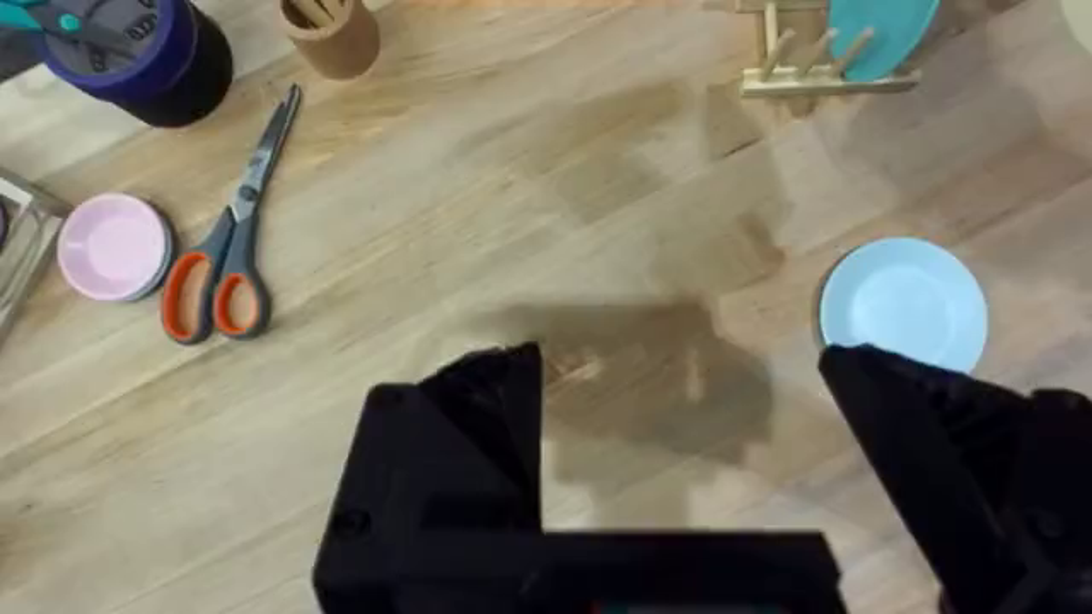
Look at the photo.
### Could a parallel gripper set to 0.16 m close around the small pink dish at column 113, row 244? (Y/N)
Y

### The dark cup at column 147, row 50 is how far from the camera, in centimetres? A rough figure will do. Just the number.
41

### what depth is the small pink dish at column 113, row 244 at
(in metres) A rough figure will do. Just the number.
0.46

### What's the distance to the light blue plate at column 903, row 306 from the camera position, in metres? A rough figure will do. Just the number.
0.44

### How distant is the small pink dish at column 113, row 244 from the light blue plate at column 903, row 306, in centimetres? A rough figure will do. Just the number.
58

